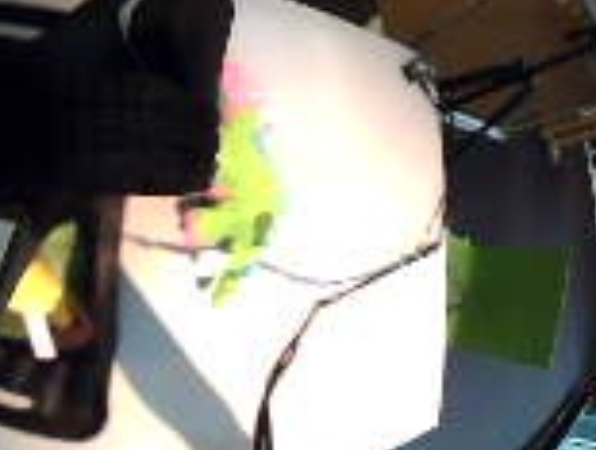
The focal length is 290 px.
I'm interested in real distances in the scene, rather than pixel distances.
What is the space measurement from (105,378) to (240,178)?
0.790ft

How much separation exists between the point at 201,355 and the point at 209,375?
0.03 m

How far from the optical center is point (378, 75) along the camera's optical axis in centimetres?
48.3

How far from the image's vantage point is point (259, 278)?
0.38 metres

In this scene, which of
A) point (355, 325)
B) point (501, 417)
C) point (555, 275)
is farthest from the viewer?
point (501, 417)

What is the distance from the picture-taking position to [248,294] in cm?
37.2

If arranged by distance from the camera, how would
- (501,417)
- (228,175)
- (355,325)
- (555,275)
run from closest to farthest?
(228,175) → (355,325) → (555,275) → (501,417)

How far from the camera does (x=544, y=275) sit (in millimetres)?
757

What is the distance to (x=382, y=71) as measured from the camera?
1.604ft

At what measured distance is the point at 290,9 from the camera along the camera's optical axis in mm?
405

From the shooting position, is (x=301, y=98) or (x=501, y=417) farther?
(x=501, y=417)

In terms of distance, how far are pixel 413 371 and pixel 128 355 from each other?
47.4cm

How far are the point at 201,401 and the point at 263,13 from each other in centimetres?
56.6

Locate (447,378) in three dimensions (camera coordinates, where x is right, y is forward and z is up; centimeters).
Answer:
(93.8, 160.6, -101.0)

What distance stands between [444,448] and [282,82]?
230.7cm

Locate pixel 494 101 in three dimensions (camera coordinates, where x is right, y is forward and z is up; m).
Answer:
(1.343, 1.616, 0.827)

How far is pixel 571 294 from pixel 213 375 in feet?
13.66

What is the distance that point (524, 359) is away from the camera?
2.310ft

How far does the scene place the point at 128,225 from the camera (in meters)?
0.31

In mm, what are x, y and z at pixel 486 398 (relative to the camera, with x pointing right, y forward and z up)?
(1397, 1760, -1361)

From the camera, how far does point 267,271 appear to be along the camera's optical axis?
1.261 feet

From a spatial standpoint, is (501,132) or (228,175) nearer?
(228,175)

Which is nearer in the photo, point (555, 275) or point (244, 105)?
point (244, 105)
